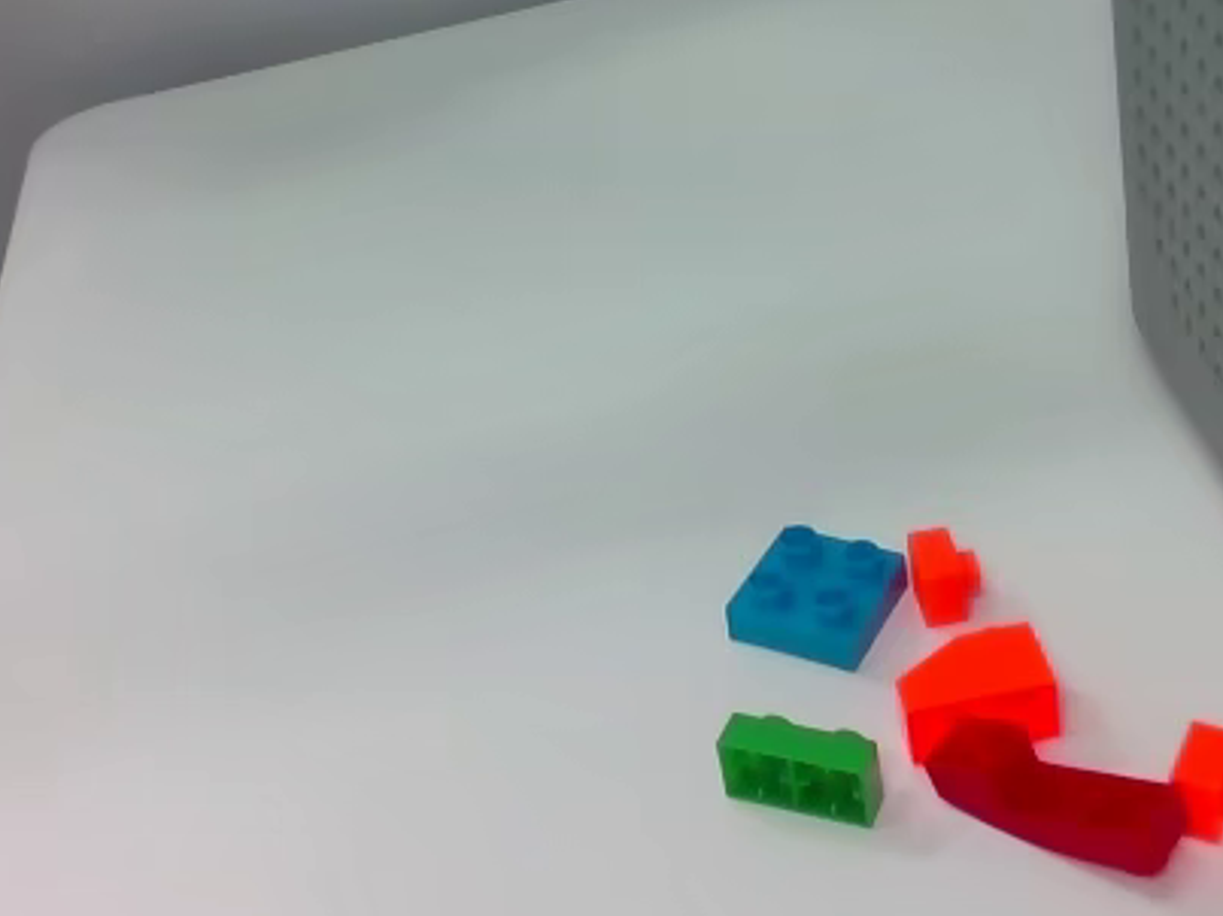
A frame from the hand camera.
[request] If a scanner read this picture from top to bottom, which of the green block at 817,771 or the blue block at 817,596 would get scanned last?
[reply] the green block
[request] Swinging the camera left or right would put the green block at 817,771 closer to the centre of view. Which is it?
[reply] right
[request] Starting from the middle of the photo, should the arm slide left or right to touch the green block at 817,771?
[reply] right
